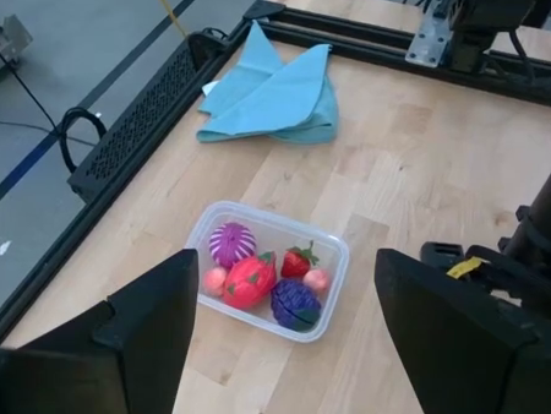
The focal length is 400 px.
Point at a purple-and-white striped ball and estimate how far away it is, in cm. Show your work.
Position in the image: (233, 241)
Opposite edges: (212, 255), (249, 232)
Apparent size = sqrt((249 - 212)^2 + (255 - 232)^2) = 44 px
True size ≈ 5.0 cm
Distance from the camera = focal length * true size / apparent size = 400 * 5.0 / 44 = 45.5 cm
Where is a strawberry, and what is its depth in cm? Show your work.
Position in the image: (298, 259)
Opposite edges: (281, 268), (313, 256)
Apparent size = sqrt((313 - 281)^2 + (268 - 256)^2) = 34 px
True size ≈ 3.9 cm
Distance from the camera = focal length * true size / apparent size = 400 * 3.9 / 34 = 45.9 cm
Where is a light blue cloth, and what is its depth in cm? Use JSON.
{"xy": [271, 98], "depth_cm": 60.2}
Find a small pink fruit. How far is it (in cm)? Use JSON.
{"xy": [214, 277], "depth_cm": 44.6}
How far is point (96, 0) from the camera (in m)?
2.49
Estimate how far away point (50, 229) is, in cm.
159.7
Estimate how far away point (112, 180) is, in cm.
55.0
